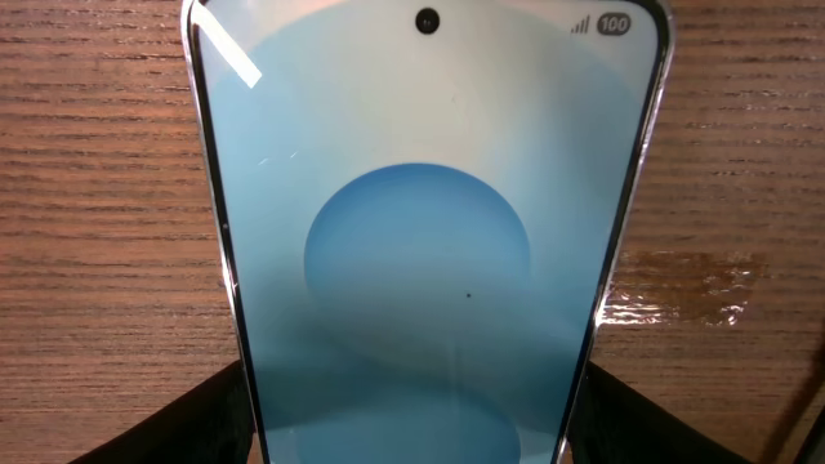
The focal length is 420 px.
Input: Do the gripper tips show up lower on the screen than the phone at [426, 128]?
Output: yes
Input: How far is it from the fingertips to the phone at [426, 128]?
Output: 5.8 centimetres
